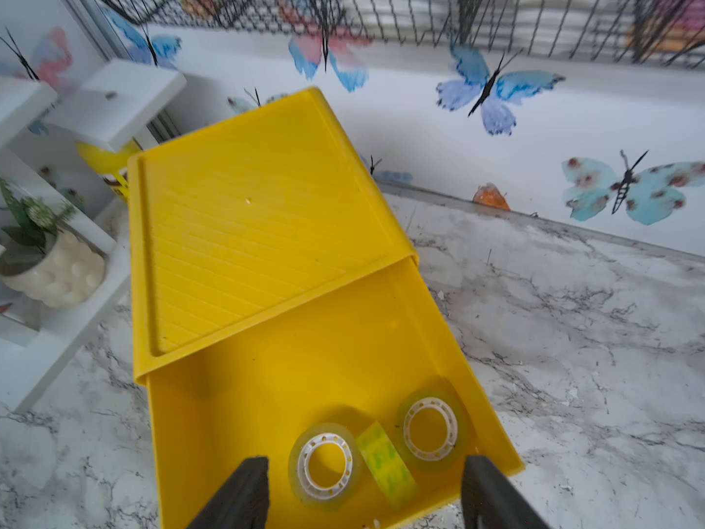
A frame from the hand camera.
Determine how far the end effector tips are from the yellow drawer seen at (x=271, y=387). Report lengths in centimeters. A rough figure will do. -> 17 cm
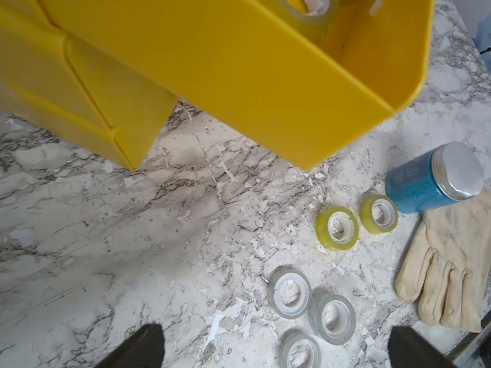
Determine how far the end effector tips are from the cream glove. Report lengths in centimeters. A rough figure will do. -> 34 cm
